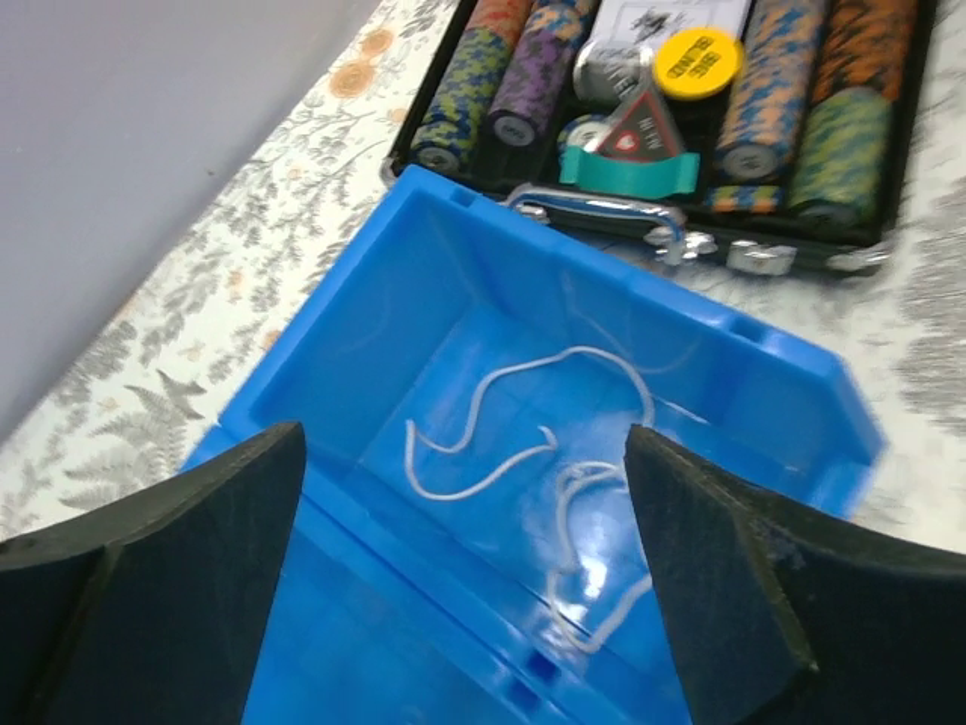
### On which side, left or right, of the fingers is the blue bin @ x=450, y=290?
left

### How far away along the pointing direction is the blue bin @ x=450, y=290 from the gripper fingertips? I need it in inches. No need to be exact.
about 7 in

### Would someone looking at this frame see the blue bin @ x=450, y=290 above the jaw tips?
yes

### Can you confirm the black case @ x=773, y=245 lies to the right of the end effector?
yes

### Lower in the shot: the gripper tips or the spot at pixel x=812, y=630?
the spot at pixel x=812, y=630

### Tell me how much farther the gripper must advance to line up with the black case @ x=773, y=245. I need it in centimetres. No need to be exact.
about 16 cm

